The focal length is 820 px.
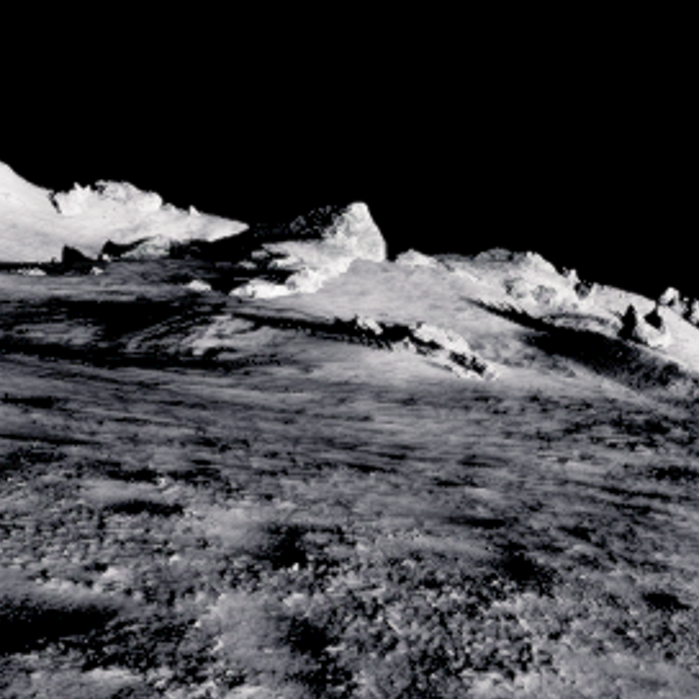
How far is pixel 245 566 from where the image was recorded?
4684mm

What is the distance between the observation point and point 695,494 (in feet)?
58.2

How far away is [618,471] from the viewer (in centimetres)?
1896

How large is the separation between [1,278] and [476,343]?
34.0m

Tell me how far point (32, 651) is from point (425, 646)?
206 cm

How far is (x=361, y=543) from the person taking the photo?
6000mm

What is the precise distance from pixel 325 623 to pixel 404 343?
1194 inches

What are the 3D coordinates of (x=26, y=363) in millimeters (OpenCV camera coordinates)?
(-6089, 310, 14803)

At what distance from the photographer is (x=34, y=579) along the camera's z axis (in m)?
3.59

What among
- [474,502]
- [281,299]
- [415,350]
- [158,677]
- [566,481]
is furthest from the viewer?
[281,299]

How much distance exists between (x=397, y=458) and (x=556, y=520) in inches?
122

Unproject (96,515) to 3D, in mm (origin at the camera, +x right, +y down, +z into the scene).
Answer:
(-1598, 1054, 4908)

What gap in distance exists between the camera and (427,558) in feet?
19.9

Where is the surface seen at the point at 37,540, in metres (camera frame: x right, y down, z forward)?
(-1.68, 1.03, 4.13)

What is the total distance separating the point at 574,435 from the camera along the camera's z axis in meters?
24.4

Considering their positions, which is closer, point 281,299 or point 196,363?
point 196,363

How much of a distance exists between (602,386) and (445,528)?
161 ft

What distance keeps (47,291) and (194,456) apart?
4259 centimetres

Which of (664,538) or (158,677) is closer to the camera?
(158,677)

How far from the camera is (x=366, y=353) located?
3359 cm

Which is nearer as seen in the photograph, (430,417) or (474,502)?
(474,502)

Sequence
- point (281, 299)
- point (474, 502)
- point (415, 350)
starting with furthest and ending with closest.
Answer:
point (281, 299)
point (415, 350)
point (474, 502)

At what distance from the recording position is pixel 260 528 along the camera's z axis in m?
5.68
